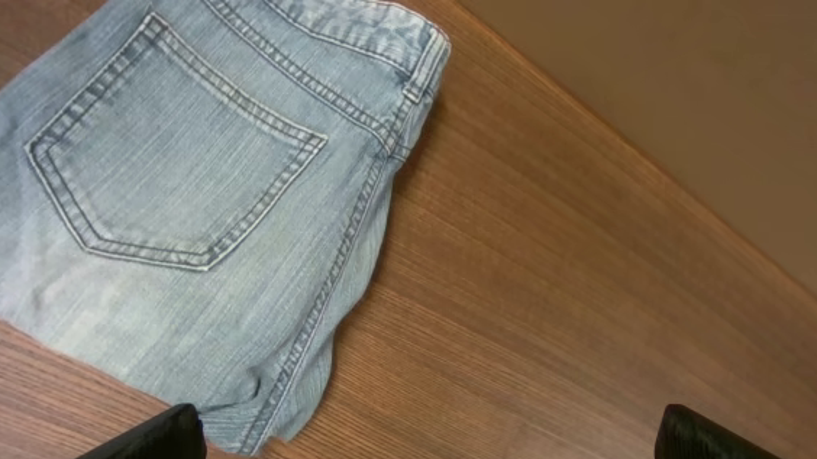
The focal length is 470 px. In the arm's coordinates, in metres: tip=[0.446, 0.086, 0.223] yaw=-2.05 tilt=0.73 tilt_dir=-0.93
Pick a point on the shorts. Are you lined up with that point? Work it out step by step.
Shorts: pixel (189, 217)
Where the gripper would land, going straight down: (308, 376)
Error right in the image ≈ -0.074 m
Error up in the image ≈ 0.090 m
Image right, in the arm's axes = (cos(yaw), sin(yaw)) = (cos(-2.05), sin(-2.05)) = (-0.461, -0.887)
Image up, in the arm's axes = (-sin(yaw), cos(yaw)) = (0.887, -0.461)
Move = error right · image right + error up · image up = -0.074 · (-0.461, -0.887) + 0.090 · (0.887, -0.461) = (0.114, 0.024) m
Goal = tip + move = (0.446, 0.086) + (0.114, 0.024) = (0.560, 0.110) m
Length of the move = √(0.114² + 0.024²) = 0.116 m
Lined up (within 0.02 m)? 0.116 ≥ 0.02, so no
